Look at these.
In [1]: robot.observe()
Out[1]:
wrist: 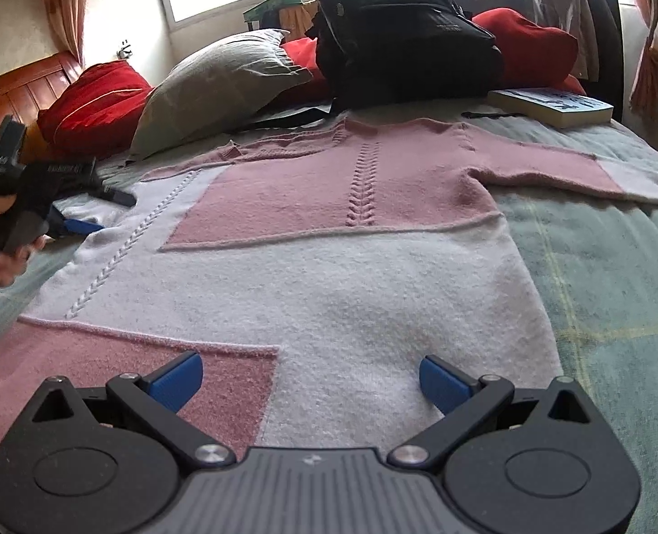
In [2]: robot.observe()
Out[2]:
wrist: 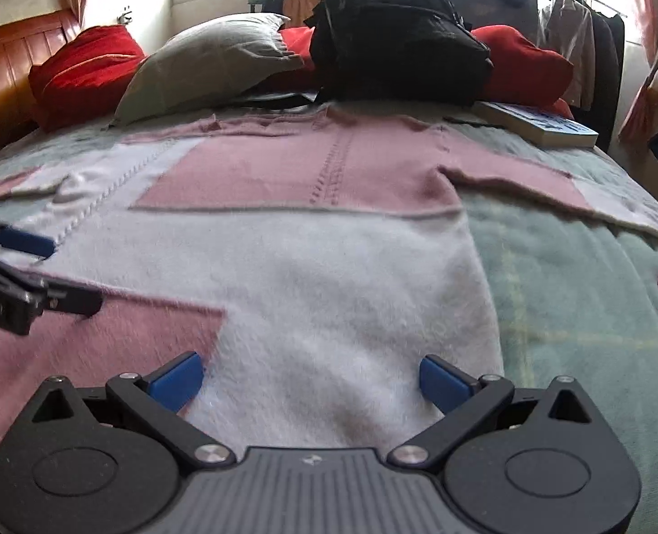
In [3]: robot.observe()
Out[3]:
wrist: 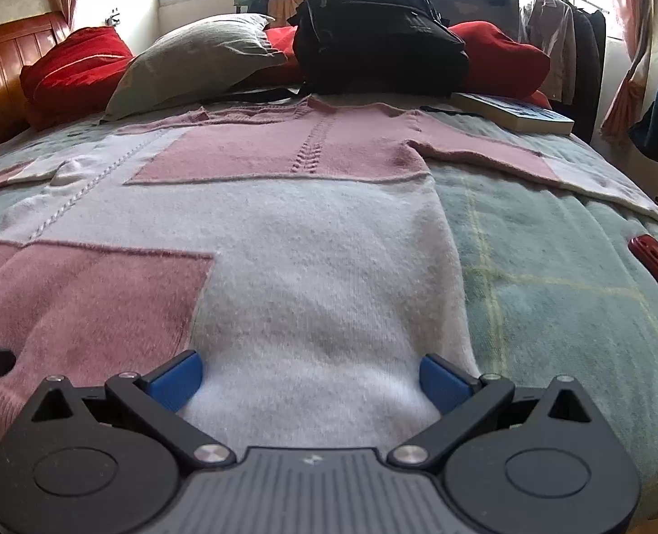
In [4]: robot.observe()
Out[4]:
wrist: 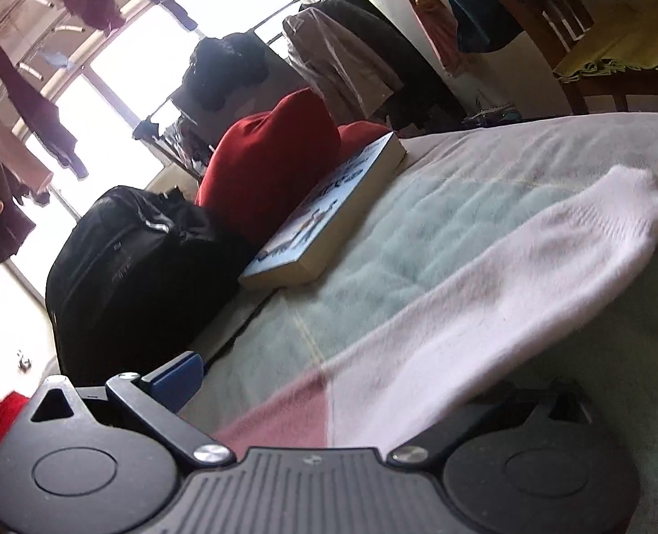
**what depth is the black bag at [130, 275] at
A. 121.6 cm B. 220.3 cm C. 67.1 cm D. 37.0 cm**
D

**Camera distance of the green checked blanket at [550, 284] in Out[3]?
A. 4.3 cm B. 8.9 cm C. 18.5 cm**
C

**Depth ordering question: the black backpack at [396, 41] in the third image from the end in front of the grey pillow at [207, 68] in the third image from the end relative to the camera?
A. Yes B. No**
A

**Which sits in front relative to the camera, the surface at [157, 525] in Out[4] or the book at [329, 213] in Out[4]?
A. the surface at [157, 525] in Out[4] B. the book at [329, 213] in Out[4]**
A

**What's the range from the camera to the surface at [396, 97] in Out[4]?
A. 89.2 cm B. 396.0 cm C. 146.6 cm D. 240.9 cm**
C

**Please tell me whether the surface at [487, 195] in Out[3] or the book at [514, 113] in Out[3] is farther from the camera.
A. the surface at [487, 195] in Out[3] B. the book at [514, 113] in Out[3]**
B

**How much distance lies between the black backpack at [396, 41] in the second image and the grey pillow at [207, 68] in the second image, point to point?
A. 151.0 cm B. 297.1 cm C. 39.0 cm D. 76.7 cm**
C

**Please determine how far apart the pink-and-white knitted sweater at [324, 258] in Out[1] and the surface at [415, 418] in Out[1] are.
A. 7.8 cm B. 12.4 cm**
B

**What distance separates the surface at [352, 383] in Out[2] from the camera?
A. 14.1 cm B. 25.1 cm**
A

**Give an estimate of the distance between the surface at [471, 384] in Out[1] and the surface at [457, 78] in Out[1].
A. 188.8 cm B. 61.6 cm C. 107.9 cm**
B

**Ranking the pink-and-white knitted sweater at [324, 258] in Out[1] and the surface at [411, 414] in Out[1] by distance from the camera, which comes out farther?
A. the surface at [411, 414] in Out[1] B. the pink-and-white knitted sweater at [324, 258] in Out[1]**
B

